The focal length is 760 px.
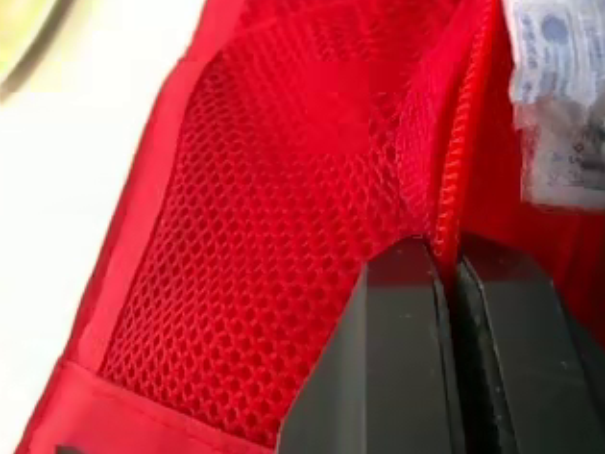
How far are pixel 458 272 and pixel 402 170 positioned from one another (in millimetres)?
33

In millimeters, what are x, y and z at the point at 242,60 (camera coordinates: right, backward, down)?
(-13, -164, -36)

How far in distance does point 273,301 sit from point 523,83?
5.8 cm

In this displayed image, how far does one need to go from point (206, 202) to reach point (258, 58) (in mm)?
33

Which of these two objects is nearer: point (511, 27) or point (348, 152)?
point (511, 27)

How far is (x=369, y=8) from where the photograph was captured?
0.481 ft

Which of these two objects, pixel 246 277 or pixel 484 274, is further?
pixel 246 277

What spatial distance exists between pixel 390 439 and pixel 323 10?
11.3 centimetres

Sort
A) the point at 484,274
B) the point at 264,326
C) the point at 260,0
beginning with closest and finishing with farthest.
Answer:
1. the point at 484,274
2. the point at 264,326
3. the point at 260,0

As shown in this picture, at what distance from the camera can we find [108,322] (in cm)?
16.0

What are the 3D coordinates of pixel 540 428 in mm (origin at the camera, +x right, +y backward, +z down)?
(20, -61, 16)

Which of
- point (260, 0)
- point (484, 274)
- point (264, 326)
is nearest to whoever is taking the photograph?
point (484, 274)

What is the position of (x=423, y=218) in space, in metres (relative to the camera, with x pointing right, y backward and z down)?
(0.016, -0.101, -0.001)

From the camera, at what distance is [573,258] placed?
10.6cm

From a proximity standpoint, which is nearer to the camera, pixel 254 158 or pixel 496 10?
pixel 496 10

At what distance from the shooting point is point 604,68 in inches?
3.22

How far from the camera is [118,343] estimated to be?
0.510ft

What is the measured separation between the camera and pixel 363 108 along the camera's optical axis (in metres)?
0.134

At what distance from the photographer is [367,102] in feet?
0.440

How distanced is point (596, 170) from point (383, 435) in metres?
0.047

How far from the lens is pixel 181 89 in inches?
6.78

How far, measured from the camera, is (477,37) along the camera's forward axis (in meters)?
0.101
